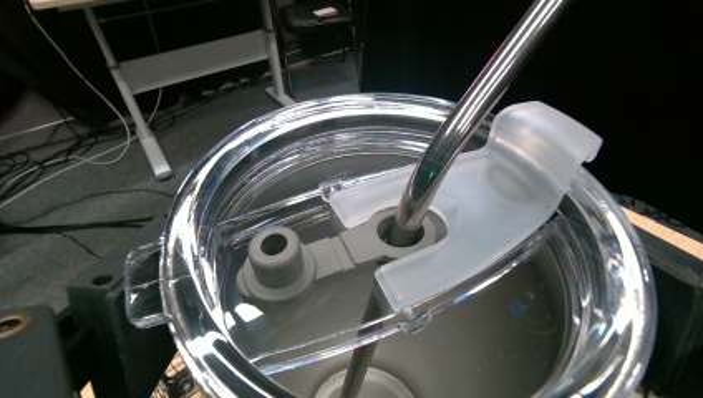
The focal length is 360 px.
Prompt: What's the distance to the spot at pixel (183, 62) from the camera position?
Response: Around 5.8 ft

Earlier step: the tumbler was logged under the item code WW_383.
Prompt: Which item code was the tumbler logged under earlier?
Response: WW_383

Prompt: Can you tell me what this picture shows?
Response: A close-up of a tumbler with a clear lid and a shiny metal straw through it, with a table leg and cables on the floor behind.

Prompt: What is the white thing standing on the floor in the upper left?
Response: It looks like the frame and legs of a white table or desk.

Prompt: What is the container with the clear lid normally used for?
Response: Holding drinks

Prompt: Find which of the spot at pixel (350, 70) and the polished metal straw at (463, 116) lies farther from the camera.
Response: The spot at pixel (350, 70)

